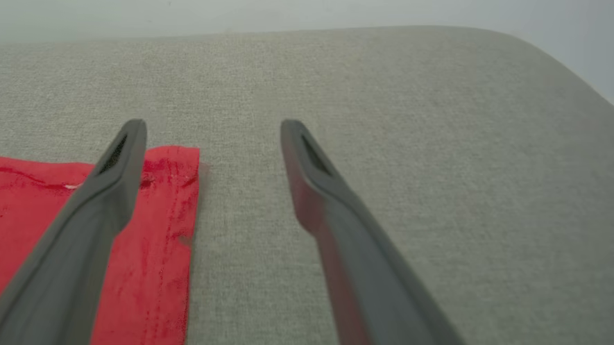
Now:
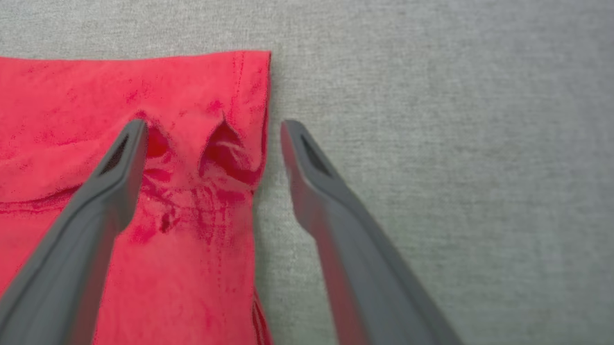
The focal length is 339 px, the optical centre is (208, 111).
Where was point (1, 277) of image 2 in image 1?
out of view
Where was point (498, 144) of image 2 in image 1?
out of view
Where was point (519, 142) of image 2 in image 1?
out of view
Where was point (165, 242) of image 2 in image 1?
out of view
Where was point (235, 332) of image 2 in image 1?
out of view
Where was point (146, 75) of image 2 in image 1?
hidden
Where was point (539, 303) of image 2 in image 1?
out of view
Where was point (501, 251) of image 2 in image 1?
out of view
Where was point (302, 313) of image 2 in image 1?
out of view
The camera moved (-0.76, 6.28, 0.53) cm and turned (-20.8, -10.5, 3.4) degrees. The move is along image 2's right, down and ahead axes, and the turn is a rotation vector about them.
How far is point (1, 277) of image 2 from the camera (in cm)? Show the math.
In image 1: out of view, so can't triangulate
Depth ≈ 16.1 cm
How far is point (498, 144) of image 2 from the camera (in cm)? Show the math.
In image 1: out of view, so can't triangulate
Depth ≈ 13.2 cm
